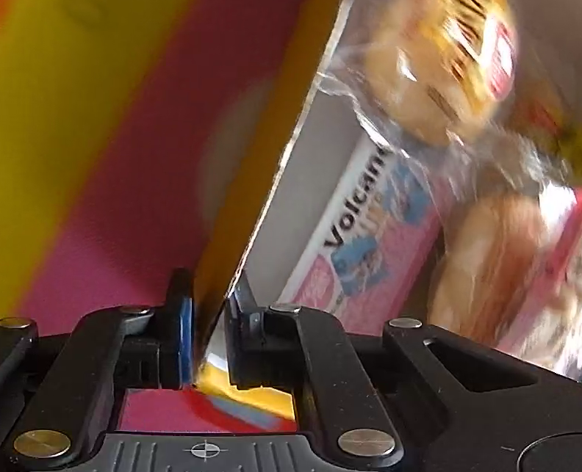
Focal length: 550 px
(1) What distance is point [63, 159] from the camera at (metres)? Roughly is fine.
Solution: It's about 0.19m away.
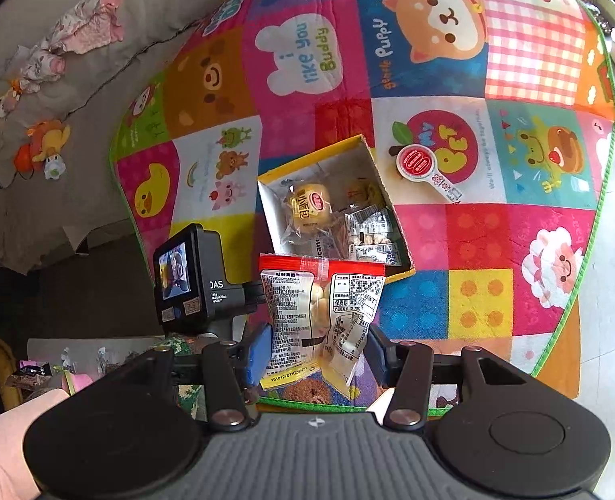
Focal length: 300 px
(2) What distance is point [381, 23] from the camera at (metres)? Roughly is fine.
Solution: It's about 0.34m away.
